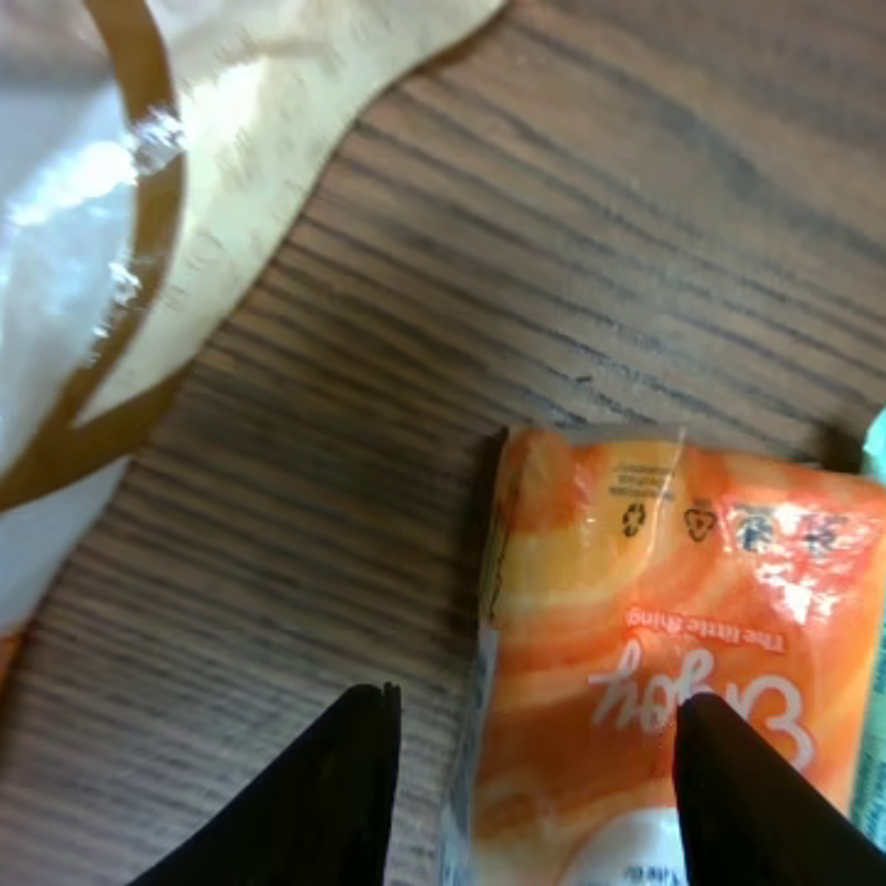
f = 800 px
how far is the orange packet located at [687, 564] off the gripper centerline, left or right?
1.9 cm to the right or so.
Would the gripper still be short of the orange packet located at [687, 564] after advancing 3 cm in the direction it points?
No.
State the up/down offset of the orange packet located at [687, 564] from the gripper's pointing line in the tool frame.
Looks like 1.5 cm up.
